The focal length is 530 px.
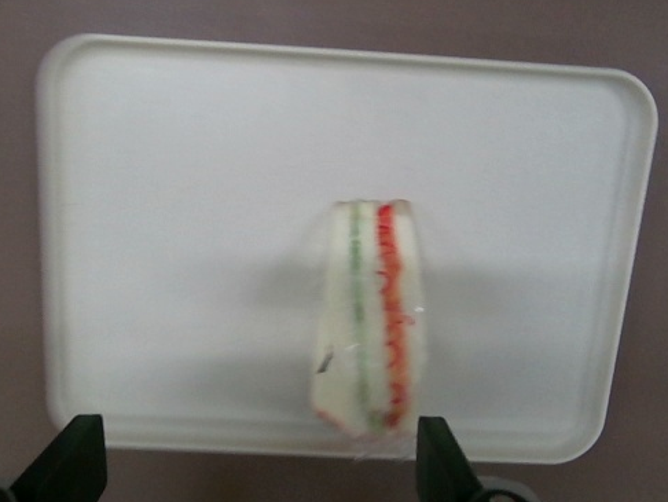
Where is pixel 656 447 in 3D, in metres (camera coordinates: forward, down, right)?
(0.391, 0.140, 0.229)

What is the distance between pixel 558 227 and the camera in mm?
354

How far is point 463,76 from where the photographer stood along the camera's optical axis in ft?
1.089

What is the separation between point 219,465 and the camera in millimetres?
373

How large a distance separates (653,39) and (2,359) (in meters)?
0.468

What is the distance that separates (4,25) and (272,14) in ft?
0.533

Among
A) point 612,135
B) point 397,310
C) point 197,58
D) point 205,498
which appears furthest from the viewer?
point 205,498

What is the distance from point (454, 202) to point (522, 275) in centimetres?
6.8

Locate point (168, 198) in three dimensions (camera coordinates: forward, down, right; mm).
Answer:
(333, -33, -105)

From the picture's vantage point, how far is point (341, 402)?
29.0cm

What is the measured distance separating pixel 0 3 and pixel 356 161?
0.235 m

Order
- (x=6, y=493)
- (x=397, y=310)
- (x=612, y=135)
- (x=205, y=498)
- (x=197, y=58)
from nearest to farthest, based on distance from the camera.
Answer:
(x=6, y=493) < (x=397, y=310) < (x=197, y=58) < (x=612, y=135) < (x=205, y=498)

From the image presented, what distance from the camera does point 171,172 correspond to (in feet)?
1.083

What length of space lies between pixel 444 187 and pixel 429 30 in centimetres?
9.6

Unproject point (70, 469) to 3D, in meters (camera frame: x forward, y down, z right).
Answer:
(0.123, 0.052, -0.063)

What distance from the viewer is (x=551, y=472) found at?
1.278 ft

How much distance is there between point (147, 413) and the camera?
0.360 metres

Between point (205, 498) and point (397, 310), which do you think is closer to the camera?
point (397, 310)

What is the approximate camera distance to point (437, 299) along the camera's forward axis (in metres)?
0.358

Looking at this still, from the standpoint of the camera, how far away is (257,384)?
361 millimetres

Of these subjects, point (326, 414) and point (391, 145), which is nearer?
point (326, 414)

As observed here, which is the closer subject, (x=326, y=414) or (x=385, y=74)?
(x=326, y=414)

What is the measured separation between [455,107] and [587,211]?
0.362 feet
